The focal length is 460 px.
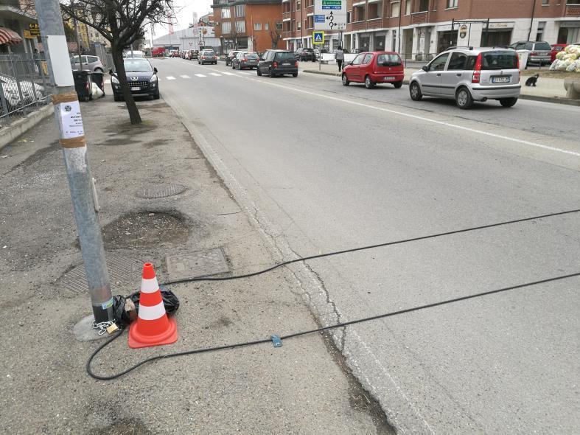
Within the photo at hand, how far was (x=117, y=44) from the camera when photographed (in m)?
12.1

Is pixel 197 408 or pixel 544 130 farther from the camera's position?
pixel 544 130

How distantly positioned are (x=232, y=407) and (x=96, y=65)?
116 feet

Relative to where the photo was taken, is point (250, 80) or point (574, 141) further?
point (250, 80)

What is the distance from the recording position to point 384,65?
2144 centimetres

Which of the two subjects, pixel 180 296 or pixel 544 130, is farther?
pixel 544 130

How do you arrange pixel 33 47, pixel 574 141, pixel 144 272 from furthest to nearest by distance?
pixel 33 47 > pixel 574 141 > pixel 144 272

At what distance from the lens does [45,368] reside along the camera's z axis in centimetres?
299

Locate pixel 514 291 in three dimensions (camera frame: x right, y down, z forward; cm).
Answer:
(185, 61, 379)

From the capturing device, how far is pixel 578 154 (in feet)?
26.8

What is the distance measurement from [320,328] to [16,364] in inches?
81.7

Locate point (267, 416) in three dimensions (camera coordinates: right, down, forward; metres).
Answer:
(-0.13, 1.12, 2.58)

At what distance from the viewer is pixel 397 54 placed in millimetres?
22000

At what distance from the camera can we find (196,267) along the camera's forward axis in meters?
4.38

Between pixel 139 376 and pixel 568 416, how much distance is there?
8.30ft

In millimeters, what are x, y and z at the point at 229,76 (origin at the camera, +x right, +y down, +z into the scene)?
(-4331, -10114, 32906)

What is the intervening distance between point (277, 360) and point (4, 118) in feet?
38.1

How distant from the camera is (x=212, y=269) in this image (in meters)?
4.34

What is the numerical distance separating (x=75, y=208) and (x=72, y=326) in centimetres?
92

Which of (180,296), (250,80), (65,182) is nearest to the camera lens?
(180,296)

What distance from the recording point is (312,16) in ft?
236

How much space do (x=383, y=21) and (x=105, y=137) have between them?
173 feet

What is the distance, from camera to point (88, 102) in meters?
19.5
